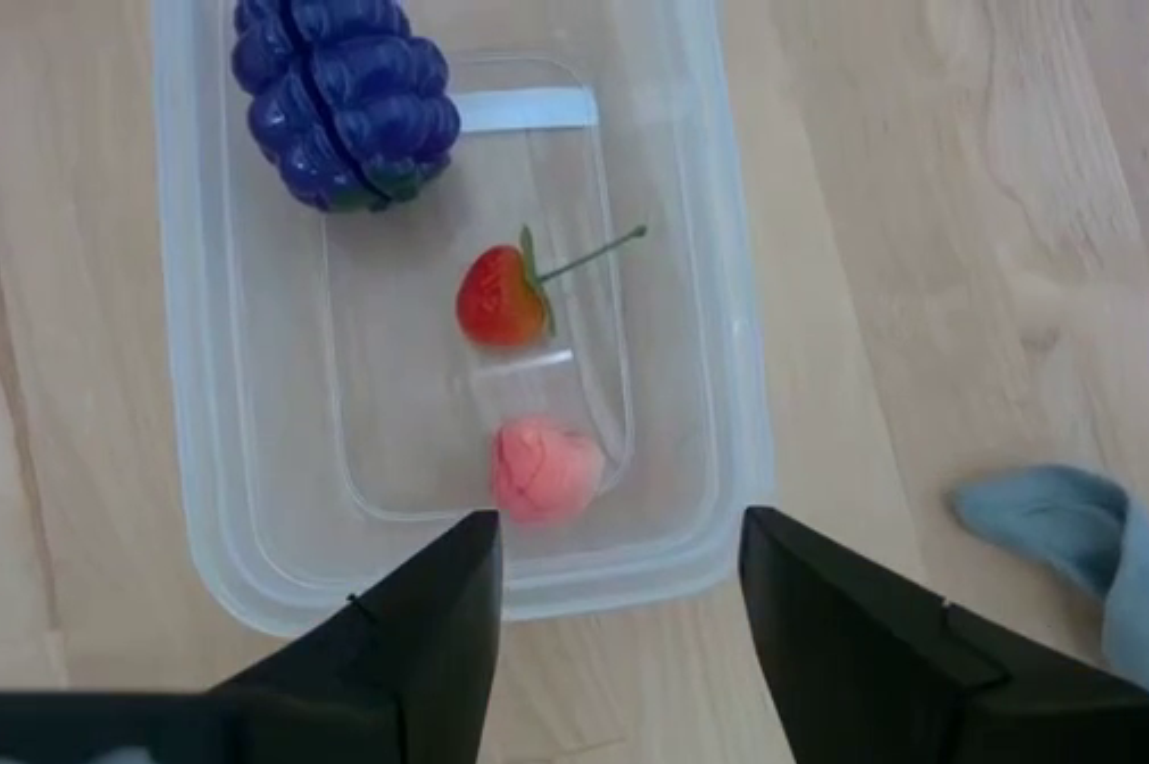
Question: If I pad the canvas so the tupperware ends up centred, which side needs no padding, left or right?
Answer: right

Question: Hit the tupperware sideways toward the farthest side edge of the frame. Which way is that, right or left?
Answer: right

